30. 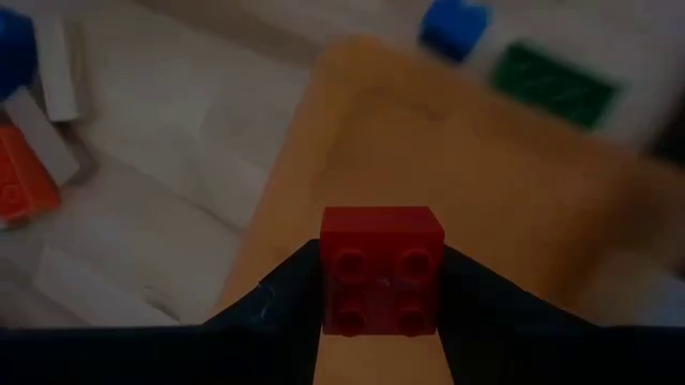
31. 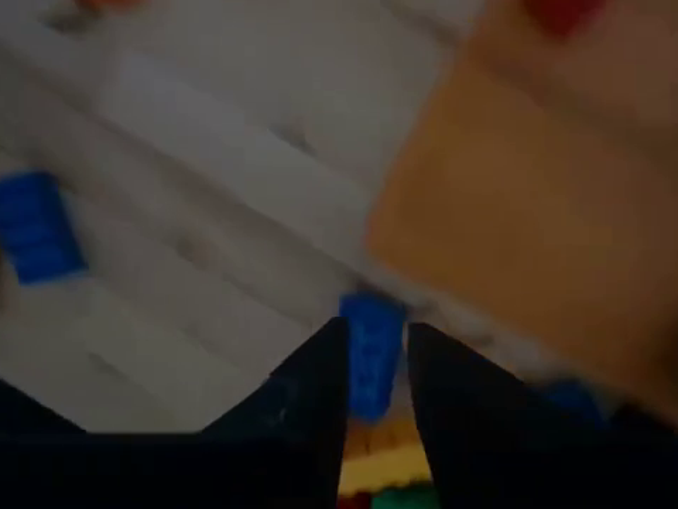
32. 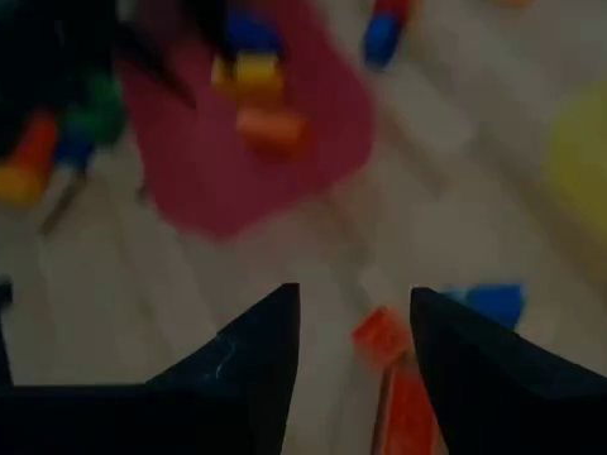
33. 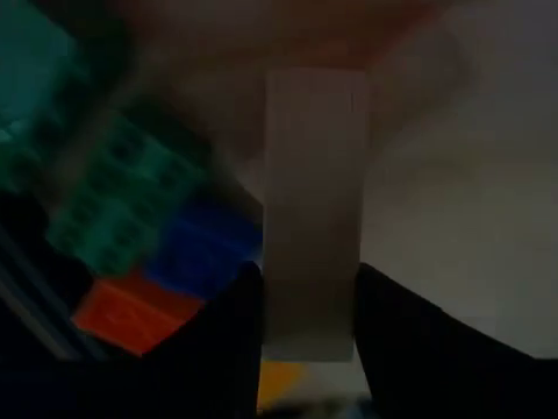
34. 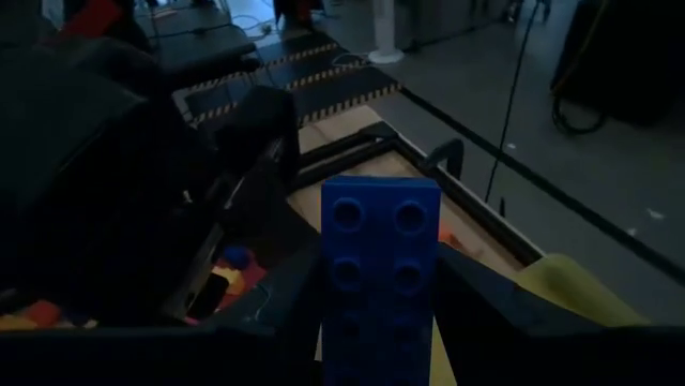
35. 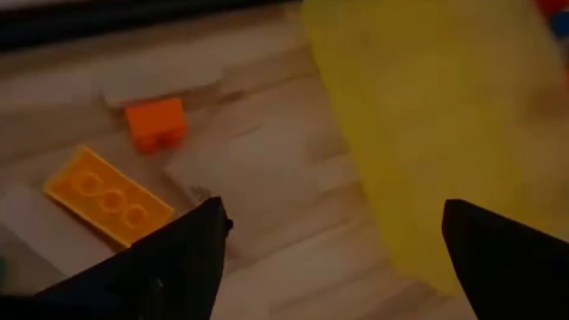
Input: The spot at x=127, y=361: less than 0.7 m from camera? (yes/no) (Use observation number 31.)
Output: yes
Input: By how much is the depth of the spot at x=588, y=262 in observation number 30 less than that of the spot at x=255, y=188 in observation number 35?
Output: 0.070 m
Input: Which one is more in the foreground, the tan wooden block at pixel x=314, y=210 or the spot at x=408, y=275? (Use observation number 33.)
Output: the tan wooden block at pixel x=314, y=210
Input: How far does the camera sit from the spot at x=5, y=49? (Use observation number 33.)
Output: 0.097 m
